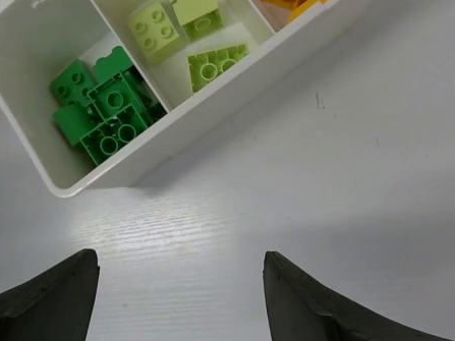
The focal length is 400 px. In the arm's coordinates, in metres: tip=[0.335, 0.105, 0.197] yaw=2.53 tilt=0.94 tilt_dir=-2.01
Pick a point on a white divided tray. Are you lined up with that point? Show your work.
White divided tray: at (68, 13)
Where the gripper would land if lowered straight down: (242, 243)
Error right in the image ≈ -0.125 m
Error up in the image ≈ 0.178 m
Image right, in the arm's axes = (cos(yaw), sin(yaw)) = (cos(2.53), sin(2.53)) = (-0.819, 0.574)
Image up, in the arm's axes = (-sin(yaw), cos(yaw)) = (-0.574, -0.819)
Move = error right × image right + error up × image up = -0.125 × (-0.819, 0.574) + 0.178 × (-0.574, -0.819) = (0.000, -0.218) m
Goal = tip + move = (0.335, 0.105) + (0.000, -0.218) = (0.335, -0.113) m
Distance to move = √(0.000² + (-0.218)²) = 0.218 m
Lined up (within 0.02 m)? 0.218 ≥ 0.02, so no
